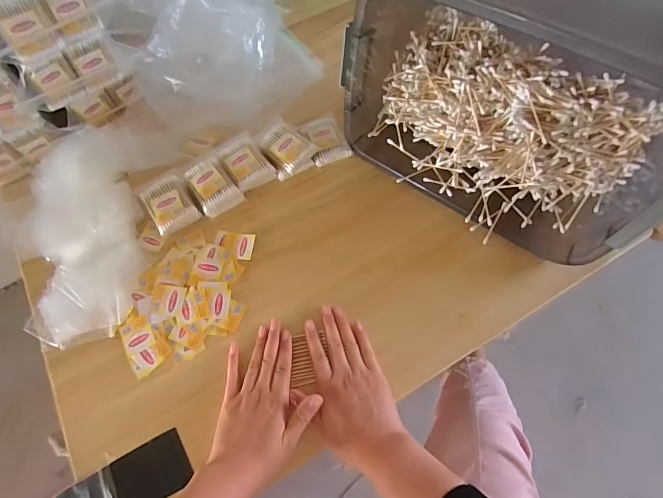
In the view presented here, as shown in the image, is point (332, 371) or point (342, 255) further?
point (342, 255)

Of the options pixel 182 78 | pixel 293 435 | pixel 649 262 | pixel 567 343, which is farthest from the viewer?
pixel 649 262

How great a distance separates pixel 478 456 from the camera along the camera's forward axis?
1.543 feet

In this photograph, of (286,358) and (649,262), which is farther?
(649,262)

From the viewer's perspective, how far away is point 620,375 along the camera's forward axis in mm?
1251

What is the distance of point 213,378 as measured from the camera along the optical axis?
46.6 cm

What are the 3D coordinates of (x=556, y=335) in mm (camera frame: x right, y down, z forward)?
(536, 207, 966)

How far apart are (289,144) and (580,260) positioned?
40.9cm

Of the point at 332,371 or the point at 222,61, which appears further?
the point at 222,61

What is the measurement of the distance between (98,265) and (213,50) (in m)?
0.371

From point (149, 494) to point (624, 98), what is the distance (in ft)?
2.365

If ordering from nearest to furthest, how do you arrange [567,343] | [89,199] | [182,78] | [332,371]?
1. [332,371]
2. [89,199]
3. [182,78]
4. [567,343]

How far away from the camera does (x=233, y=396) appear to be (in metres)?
0.438

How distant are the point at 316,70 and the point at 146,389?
22.34 inches

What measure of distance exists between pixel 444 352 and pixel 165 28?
0.609 metres

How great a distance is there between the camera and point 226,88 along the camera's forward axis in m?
0.623

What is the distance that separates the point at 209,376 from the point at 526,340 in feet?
2.702

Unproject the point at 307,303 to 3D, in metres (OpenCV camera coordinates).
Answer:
(-0.033, 0.071, 0.506)

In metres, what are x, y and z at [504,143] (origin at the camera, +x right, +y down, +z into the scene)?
(0.231, -0.142, 0.539)

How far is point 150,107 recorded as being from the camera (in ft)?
1.933

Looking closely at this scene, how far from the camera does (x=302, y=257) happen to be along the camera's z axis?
53.0cm

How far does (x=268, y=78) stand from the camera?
647 millimetres

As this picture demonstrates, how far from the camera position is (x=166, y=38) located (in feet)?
1.892
